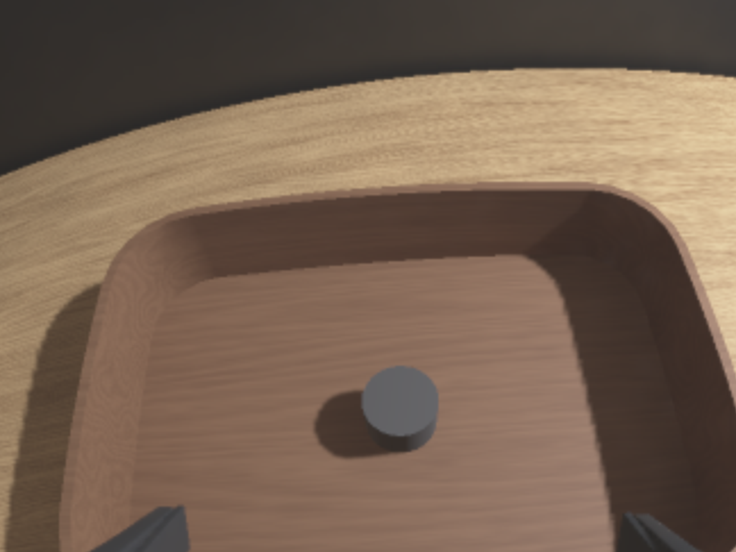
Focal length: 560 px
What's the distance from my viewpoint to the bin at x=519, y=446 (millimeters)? 271 millimeters
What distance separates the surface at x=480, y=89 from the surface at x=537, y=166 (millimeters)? 109 millimeters
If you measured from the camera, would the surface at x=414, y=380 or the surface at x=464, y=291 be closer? The surface at x=414, y=380
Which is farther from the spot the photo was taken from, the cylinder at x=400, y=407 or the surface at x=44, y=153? The surface at x=44, y=153
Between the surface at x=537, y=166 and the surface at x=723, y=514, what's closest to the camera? The surface at x=723, y=514
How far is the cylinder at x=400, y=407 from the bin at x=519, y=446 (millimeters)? 67 millimeters
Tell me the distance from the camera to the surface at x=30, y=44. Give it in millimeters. 392 millimeters
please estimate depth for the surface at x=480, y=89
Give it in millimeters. 471 millimeters
